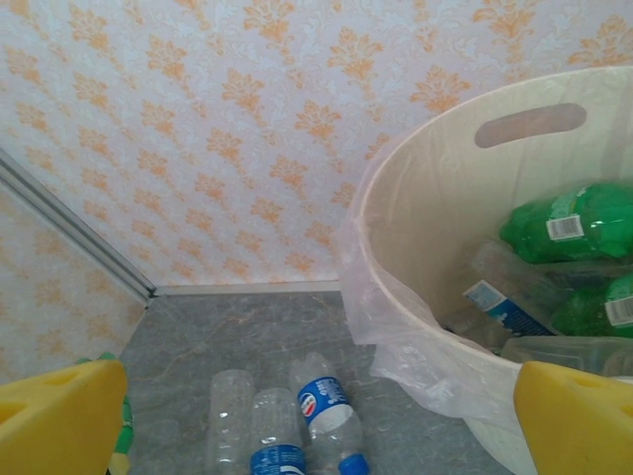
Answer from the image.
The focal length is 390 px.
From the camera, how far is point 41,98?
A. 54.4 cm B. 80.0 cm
A
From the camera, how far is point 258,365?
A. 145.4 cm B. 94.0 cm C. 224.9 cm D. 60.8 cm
D
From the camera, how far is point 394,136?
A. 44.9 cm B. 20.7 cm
A
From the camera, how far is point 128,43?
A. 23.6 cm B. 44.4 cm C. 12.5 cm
B
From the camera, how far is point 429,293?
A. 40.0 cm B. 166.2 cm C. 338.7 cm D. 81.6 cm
A
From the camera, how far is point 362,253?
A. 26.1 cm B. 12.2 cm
A
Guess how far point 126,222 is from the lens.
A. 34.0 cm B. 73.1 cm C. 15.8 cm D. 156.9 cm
B
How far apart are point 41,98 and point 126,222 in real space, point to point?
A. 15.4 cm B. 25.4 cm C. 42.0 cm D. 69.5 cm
B
